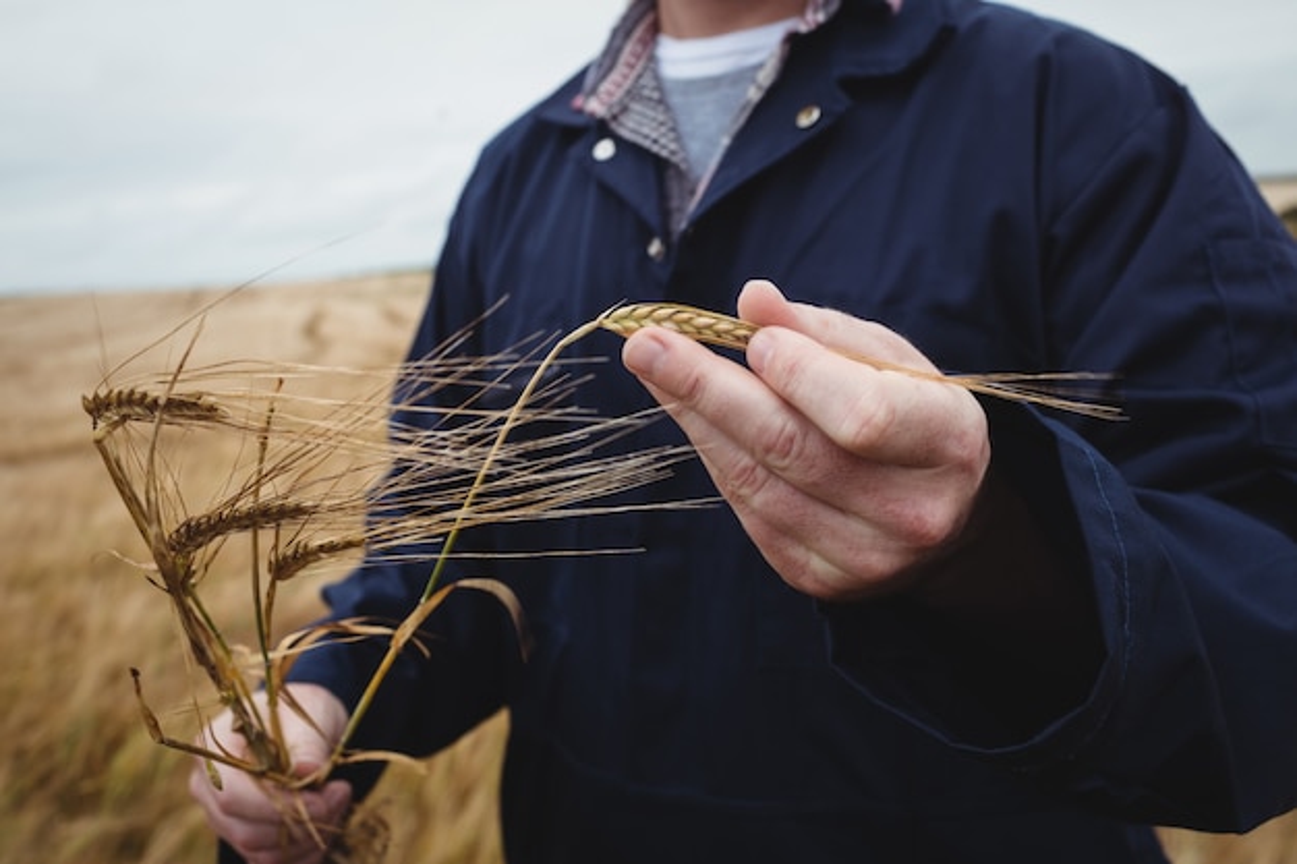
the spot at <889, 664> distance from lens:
45.6 centimetres.
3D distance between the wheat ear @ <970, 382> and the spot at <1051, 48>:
21.1 centimetres.
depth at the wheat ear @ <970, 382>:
41.5 centimetres.
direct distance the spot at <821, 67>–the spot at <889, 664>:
27.6 centimetres.
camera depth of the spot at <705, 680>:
57.7 centimetres.
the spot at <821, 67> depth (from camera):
58.2 centimetres.
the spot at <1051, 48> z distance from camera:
55.0 centimetres.
